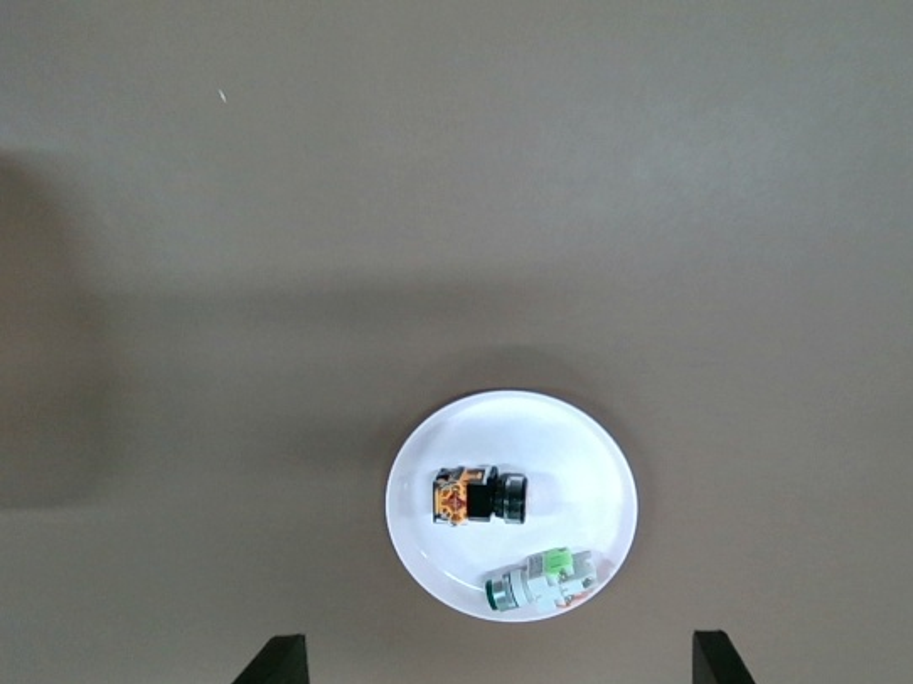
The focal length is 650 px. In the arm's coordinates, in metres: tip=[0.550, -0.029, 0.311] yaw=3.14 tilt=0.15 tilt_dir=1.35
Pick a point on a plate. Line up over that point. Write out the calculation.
Plate: pixel (529, 433)
Spot straight below the gripper: (537, 376)
Error right in the picture ≈ -0.006 m
Error up in the picture ≈ -0.041 m
Picture right, in the arm's axes = (cos(yaw), sin(yaw)) = (cos(3.14), sin(3.14)) = (-1.000, 0.002)
Picture up, in the arm's axes = (-sin(yaw), cos(yaw)) = (-0.002, -1.000)
Move = error right · picture right + error up · picture up = -0.006 · (-1.000, 0.002) + (-0.041) · (-0.002, -1.000) = (0.006, 0.041) m
Goal = tip + move = (0.550, -0.029) + (0.006, 0.041) = (0.556, 0.012) m
Length of the move = √(0.006² + 0.041²) = 0.041 m
Lined up to begin with (within 0.02 m)? 0.041 ≥ 0.02, so no
